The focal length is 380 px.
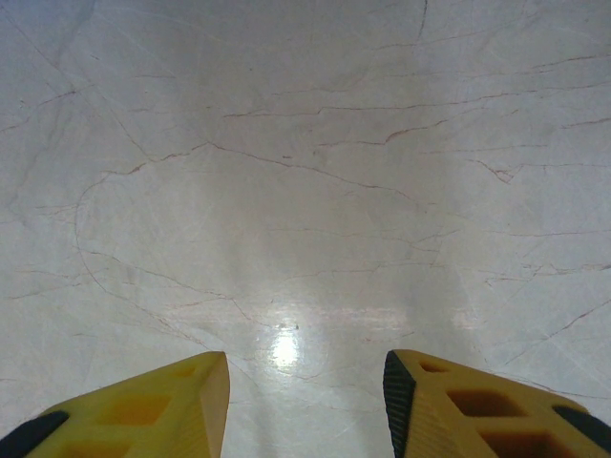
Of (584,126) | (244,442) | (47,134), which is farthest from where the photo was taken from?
(244,442)

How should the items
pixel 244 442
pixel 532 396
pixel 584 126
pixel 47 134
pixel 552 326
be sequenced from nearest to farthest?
pixel 532 396, pixel 584 126, pixel 552 326, pixel 47 134, pixel 244 442

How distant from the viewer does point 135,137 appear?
203mm

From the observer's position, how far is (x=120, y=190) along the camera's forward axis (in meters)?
0.212

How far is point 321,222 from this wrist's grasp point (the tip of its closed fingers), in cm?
10.7

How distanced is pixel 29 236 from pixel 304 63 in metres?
0.199

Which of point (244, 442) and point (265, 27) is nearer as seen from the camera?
point (265, 27)

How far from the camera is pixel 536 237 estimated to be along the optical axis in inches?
6.77

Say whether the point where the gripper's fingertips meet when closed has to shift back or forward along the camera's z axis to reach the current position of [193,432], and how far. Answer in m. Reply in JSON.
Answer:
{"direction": "back", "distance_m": 0.028}

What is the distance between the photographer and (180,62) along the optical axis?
0.188 m

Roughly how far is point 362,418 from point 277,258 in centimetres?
10.5

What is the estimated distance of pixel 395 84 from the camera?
6.69 inches

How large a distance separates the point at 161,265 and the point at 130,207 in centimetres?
3.8

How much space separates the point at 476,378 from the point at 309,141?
0.445 feet

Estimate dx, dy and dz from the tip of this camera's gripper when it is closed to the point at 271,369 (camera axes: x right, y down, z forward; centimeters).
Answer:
(-1.9, 4.6, 12.5)

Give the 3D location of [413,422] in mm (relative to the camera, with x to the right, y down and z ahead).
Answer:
(22, 37, 72)

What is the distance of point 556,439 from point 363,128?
14.6cm

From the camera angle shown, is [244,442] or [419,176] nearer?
[419,176]

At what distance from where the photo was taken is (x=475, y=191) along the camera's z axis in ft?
0.567

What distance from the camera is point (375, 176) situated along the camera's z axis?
0.594 feet

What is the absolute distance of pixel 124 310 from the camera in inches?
9.06

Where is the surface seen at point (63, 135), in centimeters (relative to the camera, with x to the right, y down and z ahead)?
(-13.5, -5.4, 21.1)

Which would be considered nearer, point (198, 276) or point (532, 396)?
point (532, 396)

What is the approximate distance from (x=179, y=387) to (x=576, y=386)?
0.658ft

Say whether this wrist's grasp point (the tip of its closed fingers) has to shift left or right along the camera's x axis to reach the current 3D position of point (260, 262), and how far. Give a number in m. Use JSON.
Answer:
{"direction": "left", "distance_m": 0.024}

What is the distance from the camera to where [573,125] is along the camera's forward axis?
159 millimetres

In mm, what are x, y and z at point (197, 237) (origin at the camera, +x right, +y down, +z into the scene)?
(-58, 4, 208)
